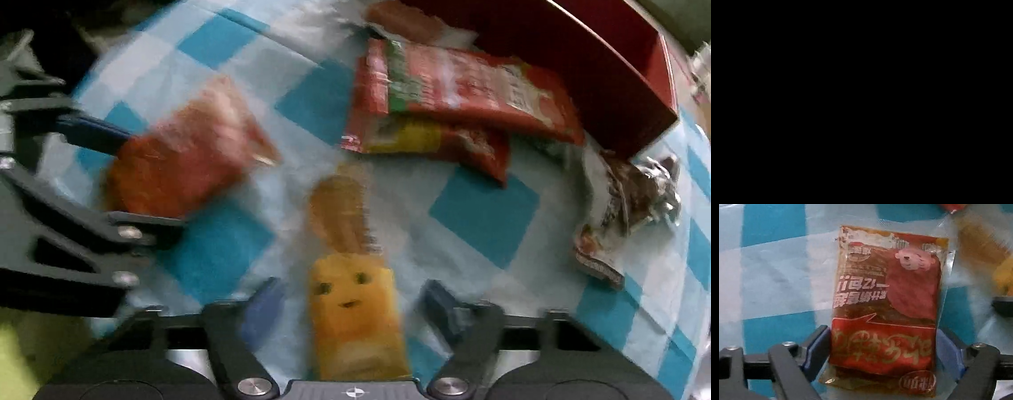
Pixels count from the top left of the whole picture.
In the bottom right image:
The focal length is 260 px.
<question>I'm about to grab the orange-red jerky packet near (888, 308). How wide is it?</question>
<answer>I'd say 2.5 inches.</answer>
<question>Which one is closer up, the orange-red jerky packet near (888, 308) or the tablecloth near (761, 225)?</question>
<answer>The nearer one is the orange-red jerky packet.</answer>
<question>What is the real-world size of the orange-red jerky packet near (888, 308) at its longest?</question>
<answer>3.6 inches end to end.</answer>
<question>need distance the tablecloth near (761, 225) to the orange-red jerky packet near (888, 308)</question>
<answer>Straight line: 4.8 inches.</answer>
